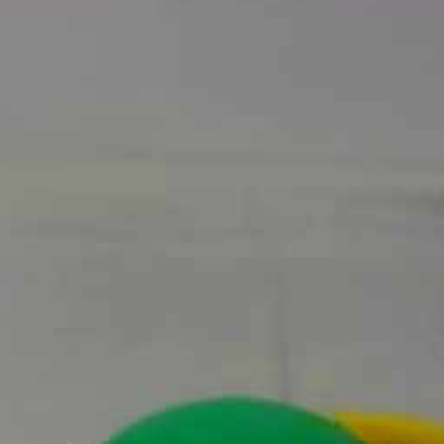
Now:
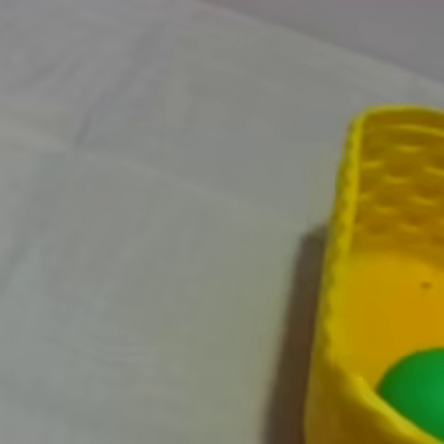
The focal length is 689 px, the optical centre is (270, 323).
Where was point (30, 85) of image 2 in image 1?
out of view
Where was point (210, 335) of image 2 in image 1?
out of view
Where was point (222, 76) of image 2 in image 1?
out of view
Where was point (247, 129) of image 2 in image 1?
[34, 382]
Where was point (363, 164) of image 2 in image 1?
out of view
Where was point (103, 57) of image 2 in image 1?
out of view
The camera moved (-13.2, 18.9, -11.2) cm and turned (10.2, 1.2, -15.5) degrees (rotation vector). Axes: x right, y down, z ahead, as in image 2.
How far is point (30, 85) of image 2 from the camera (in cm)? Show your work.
In image 1: out of view, so can't triangulate
Depth: about 42.0 cm
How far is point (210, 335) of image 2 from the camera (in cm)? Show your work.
In image 1: out of view, so can't triangulate
Depth: about 34.3 cm
